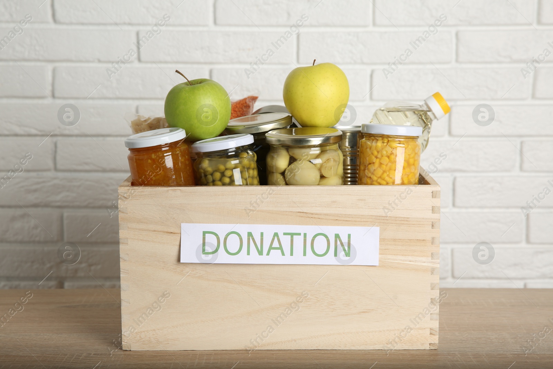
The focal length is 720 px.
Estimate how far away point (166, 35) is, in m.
1.132
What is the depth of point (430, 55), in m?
1.137
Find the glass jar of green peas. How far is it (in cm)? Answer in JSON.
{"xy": [225, 161], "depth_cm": 80.2}
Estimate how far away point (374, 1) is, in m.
1.124
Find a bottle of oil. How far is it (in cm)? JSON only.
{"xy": [413, 114], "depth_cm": 92.1}
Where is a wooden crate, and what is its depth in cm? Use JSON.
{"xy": [276, 288], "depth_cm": 79.7}
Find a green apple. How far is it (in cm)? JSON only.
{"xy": [198, 108], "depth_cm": 82.3}
